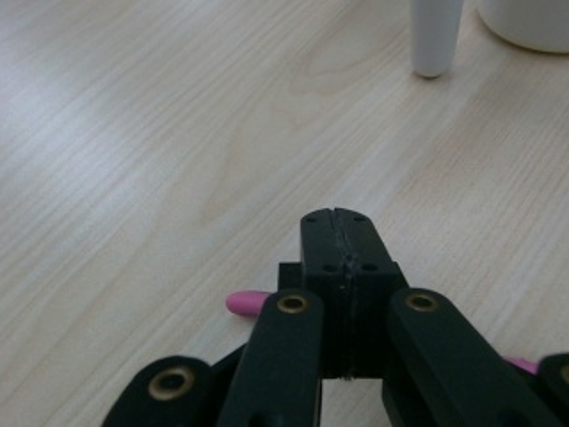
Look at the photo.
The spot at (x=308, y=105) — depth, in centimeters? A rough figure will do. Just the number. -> 17
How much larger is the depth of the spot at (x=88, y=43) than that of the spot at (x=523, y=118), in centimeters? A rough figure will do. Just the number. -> 11
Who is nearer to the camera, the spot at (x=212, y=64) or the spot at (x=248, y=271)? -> spot at (x=248, y=271)
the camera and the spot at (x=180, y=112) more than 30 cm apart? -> No
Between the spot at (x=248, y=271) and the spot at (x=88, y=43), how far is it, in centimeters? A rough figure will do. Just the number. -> 21
